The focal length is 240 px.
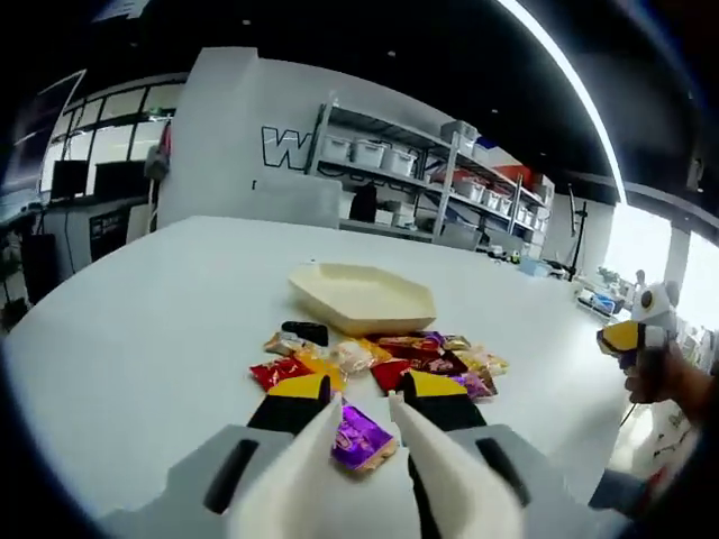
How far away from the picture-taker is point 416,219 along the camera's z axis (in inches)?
119.07

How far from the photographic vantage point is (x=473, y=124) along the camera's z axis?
2.865 meters

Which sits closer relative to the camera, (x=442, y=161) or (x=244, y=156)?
(x=244, y=156)

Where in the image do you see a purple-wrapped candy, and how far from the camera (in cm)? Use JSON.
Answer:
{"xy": [363, 440], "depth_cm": 12.0}

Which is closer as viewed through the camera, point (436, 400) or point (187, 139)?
point (436, 400)

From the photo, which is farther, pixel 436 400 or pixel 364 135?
pixel 364 135

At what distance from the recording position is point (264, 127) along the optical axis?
6.816 feet

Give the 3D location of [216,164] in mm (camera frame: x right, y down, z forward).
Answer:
(-1523, -1086, 1918)

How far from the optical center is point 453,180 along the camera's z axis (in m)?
2.904

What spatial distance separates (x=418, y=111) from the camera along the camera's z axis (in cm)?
263.1

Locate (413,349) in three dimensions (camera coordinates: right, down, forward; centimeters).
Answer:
(5.2, 8.4, 23.7)

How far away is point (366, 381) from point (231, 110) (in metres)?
2.757

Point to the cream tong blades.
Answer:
[303, 478]

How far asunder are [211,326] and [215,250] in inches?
12.47

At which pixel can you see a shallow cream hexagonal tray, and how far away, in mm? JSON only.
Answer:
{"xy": [361, 298], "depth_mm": 369}

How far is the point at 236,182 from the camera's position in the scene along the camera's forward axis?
2.114 metres

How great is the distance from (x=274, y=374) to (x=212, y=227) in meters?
0.739

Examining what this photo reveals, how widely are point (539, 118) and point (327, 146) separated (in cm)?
283.2

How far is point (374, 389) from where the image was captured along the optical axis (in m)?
0.189

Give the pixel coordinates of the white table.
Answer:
[147,336]

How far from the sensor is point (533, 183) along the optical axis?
11.926 feet
